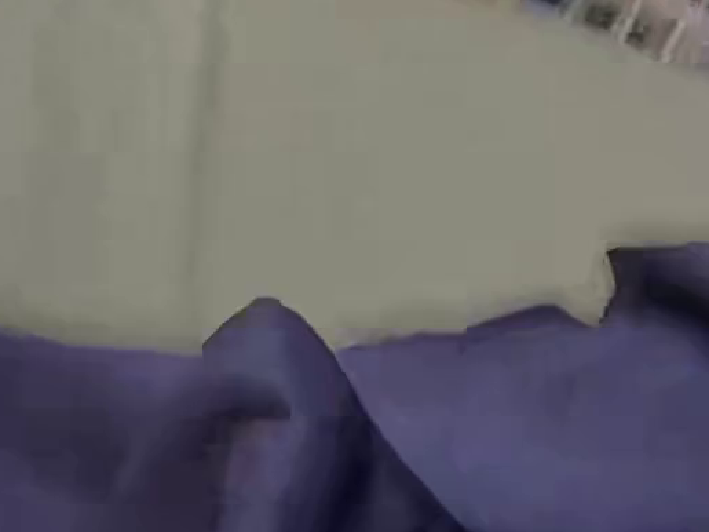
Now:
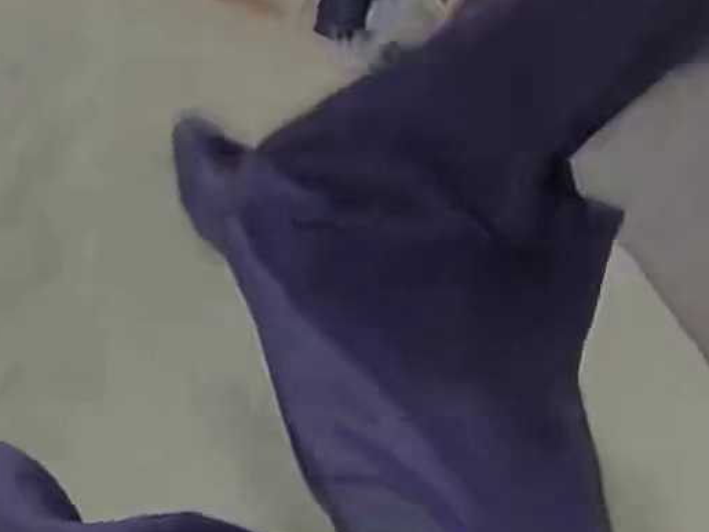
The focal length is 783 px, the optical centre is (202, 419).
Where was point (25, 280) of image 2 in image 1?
[367, 303]
